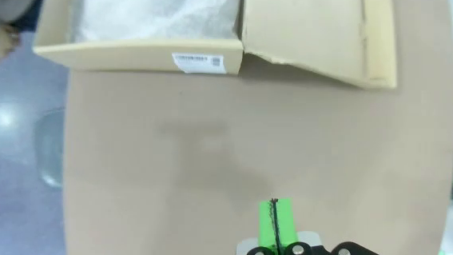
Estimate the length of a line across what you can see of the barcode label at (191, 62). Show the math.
True size: about 5.1 cm
Edge pixels: (174, 62), (223, 64)
Size in the image = sqrt((223 - 174)^2 + (64 - 62)^2) = 49 px
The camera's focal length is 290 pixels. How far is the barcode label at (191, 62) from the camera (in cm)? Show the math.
Distance from the camera = focal length * true size / size in the image = 290 * 5.1 / 49 = 30.2 cm
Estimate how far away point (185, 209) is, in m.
0.36
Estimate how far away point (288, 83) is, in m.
0.36
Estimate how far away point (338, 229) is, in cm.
37.3
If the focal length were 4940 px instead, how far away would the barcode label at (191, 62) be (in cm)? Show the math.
Distance from the camera = focal length * true size / size in the image = 4940 * 5.1 / 49 = 514.2 cm
